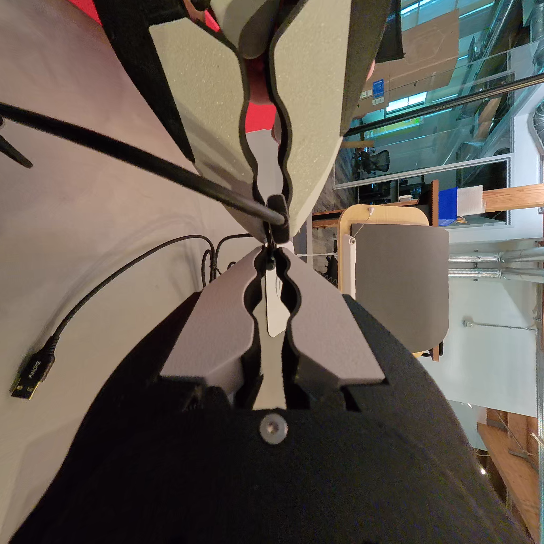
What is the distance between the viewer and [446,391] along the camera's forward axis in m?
4.006

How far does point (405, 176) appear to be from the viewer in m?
3.657

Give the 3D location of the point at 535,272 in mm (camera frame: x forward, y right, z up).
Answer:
(2723, 3148, -12)

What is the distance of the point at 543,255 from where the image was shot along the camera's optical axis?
2615 mm

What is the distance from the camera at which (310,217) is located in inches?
31.02

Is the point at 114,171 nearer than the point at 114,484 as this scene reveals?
No

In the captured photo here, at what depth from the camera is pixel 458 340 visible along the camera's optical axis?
390.1cm

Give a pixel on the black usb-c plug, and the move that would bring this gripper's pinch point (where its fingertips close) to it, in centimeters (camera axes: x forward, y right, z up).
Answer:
(270, 260), offset (-1.9, -0.1, -0.8)

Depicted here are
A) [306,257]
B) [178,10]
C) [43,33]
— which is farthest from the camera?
[306,257]

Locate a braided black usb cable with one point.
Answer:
(88,297)

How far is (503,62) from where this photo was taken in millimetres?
3309

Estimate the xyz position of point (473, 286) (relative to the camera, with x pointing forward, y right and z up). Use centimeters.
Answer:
(378.1, 333.5, -23.2)

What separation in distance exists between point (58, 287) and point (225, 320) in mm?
190

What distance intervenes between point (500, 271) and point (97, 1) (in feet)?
16.104

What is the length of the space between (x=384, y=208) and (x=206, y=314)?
0.497m

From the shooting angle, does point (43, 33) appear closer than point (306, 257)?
Yes

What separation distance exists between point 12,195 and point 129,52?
169 millimetres

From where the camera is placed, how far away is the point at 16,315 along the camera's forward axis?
16.6 cm

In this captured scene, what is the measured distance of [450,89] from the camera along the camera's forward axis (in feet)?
12.948
